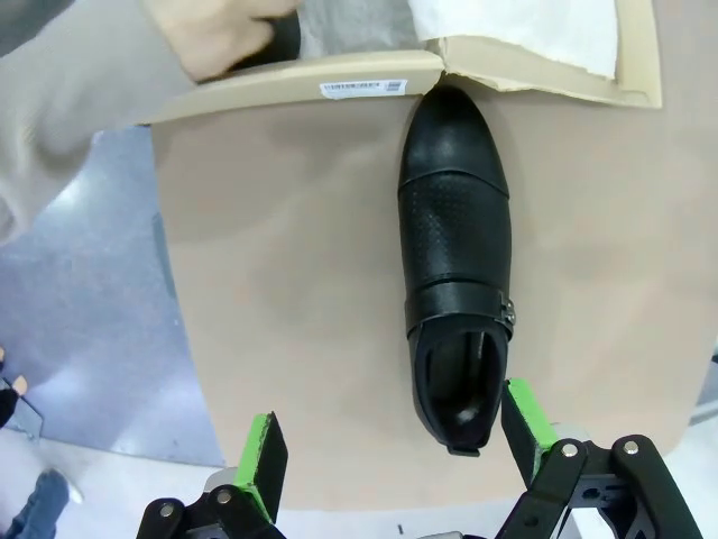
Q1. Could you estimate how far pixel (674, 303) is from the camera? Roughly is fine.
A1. Estimated at 0.34m.

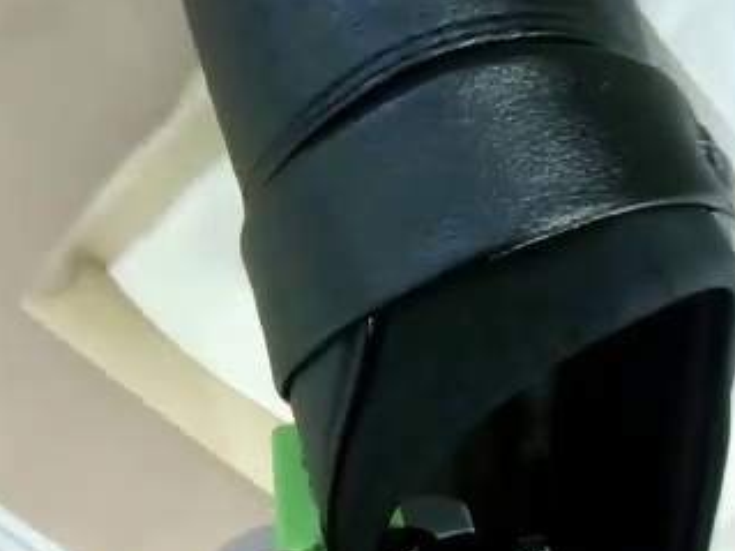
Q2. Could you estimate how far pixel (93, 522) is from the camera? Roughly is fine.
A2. Estimated at 0.50m.

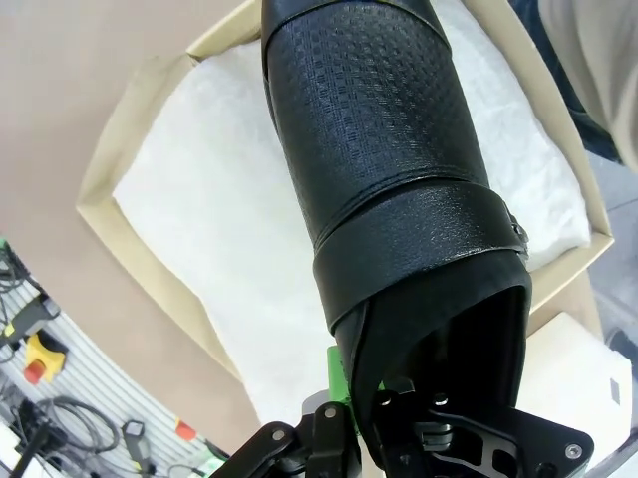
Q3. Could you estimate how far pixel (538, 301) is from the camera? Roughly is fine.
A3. Estimated at 0.28m.

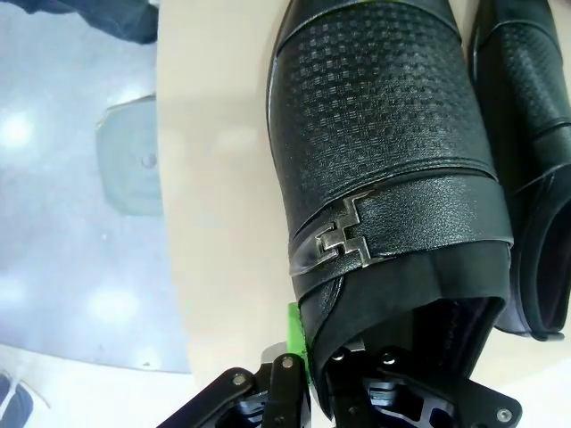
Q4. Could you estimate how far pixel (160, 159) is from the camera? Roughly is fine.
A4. Estimated at 0.19m.

